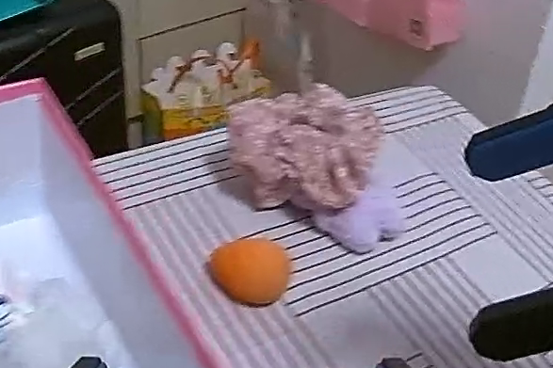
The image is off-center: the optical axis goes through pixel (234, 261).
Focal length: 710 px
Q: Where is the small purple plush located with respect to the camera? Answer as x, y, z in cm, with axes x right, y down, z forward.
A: (8.8, 0.6, 47.2)
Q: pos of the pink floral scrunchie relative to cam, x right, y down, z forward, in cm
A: (4.8, -3.6, 46.2)
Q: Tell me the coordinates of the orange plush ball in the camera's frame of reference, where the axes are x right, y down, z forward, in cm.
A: (1.1, 3.8, 42.2)
